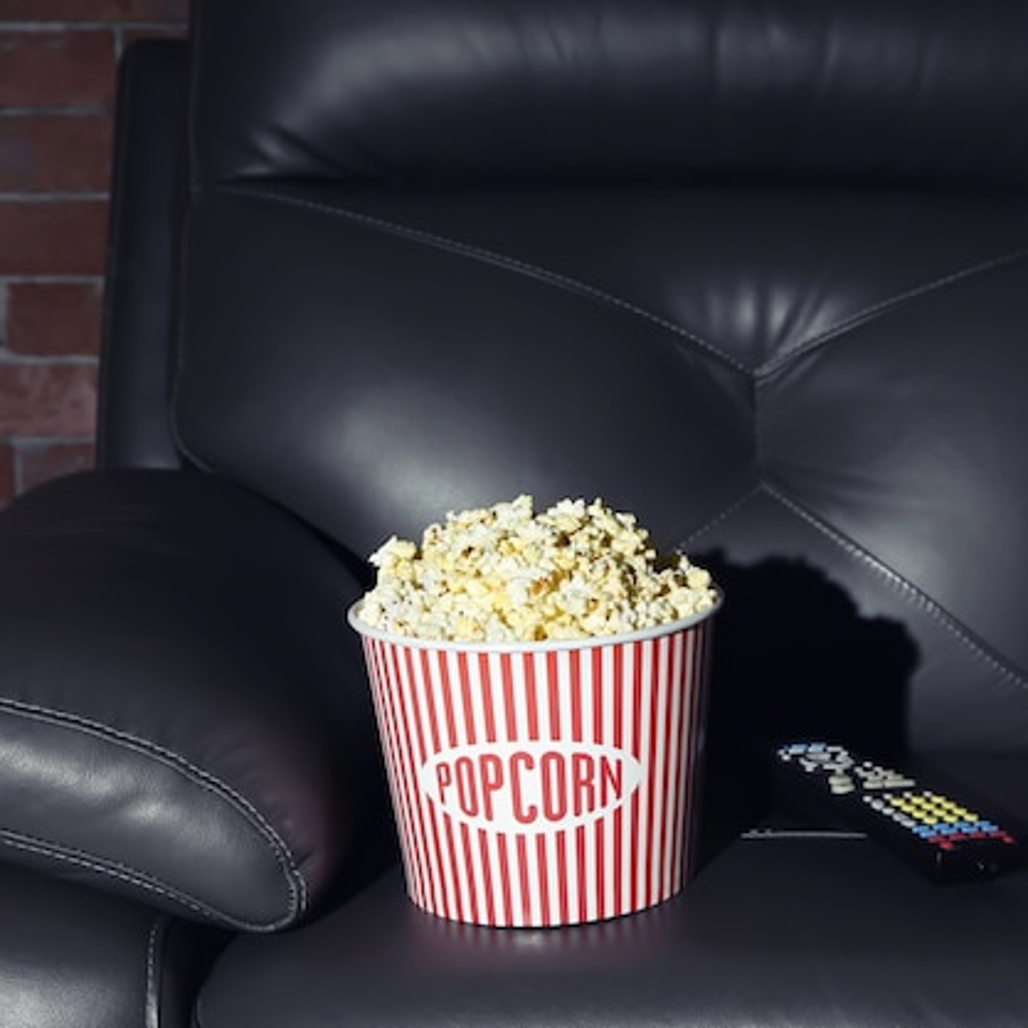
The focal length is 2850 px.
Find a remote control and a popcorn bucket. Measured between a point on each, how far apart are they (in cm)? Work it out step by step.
Remote control: pixel (893, 812), depth ~ 154.9 cm
Popcorn bucket: pixel (543, 770), depth ~ 146.4 cm
Gap in the image plane ~ 18.6 cm
Depth gap = 154.9 - 146.4 = 8.5 cm
Total distance = sqrt(gap in the image plane**2 + depth gap**2) = sqrt(18.6**2 + 8.5**2) = 20.5 cm
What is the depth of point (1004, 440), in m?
1.806
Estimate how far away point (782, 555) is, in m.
1.794
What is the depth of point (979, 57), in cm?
188.8
